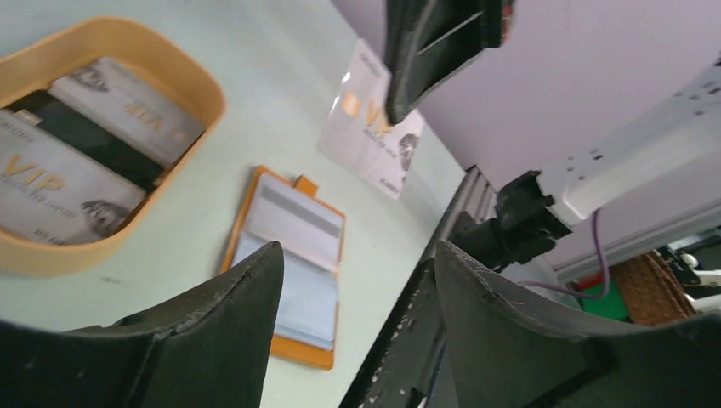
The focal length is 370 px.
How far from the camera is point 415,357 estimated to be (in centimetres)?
35.2

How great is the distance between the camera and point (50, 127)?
22.2 cm

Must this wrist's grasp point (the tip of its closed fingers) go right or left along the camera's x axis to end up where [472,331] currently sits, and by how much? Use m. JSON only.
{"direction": "right", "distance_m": 0.032}

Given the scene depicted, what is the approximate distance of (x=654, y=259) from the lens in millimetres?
719

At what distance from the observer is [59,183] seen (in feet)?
0.68

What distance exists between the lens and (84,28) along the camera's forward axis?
0.794ft

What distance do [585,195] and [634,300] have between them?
0.45 m

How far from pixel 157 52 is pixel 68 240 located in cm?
17.1

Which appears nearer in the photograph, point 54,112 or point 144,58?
point 54,112

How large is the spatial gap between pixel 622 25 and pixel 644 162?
0.37m

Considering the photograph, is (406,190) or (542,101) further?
(542,101)

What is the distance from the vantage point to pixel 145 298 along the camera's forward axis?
22.0cm

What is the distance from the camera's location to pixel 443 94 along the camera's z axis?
29.43 inches

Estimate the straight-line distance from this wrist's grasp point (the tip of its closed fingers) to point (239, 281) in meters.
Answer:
0.06

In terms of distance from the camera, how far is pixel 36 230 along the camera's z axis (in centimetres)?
19.0

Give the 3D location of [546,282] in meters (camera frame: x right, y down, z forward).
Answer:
(0.360, 0.151, 0.712)

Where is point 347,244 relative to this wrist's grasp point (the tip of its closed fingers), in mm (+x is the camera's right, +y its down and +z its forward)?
(-14, 22, 224)

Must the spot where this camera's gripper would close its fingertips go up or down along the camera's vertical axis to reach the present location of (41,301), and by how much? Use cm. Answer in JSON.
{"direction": "down", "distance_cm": 3.2}

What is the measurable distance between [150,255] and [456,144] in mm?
663

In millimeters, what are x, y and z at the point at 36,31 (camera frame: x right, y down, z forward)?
(-233, -124, 260)

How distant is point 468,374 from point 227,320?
2.68 inches

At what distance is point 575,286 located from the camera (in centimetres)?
80.7

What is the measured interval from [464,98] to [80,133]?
65.7 centimetres

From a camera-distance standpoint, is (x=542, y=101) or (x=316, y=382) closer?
(x=316, y=382)

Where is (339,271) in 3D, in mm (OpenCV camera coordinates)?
(-21, 62, 346)

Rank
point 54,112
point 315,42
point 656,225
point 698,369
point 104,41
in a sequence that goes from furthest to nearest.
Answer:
point 656,225, point 315,42, point 104,41, point 54,112, point 698,369

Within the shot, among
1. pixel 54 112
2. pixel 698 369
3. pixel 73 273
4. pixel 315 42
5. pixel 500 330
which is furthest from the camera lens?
pixel 315 42
